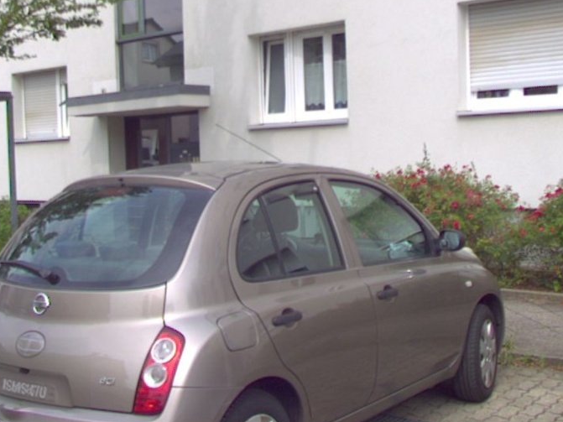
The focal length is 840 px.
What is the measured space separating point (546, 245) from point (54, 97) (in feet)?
32.2

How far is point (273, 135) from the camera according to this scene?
40.3ft

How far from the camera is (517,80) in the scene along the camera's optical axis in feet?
33.8

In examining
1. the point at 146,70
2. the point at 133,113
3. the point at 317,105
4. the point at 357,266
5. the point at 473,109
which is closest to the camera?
the point at 357,266

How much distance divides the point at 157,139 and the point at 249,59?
358 centimetres

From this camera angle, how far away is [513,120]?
10.1m

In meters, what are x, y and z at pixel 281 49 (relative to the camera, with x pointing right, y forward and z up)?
(-0.01, 12.79, 2.42)

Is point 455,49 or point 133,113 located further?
point 133,113

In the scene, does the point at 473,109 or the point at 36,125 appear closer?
the point at 473,109

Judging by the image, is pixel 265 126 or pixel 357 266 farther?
pixel 265 126

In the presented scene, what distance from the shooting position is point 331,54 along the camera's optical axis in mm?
11981

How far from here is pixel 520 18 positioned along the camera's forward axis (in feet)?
33.7

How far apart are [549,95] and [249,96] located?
4389mm

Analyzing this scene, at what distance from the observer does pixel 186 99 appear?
12.5m

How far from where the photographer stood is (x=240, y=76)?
41.3 ft

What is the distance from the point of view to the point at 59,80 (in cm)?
1562

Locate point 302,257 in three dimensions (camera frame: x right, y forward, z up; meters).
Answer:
(0.09, 3.86, -0.21)

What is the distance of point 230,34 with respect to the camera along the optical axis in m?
12.6

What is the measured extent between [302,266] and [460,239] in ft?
3.88

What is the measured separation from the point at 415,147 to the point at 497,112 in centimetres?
117

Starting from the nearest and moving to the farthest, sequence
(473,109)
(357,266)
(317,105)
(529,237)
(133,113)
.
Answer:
1. (357,266)
2. (529,237)
3. (473,109)
4. (317,105)
5. (133,113)

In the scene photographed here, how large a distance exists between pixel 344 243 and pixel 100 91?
11283mm

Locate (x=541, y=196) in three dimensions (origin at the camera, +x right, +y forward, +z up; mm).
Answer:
(3014, 9955, 175)
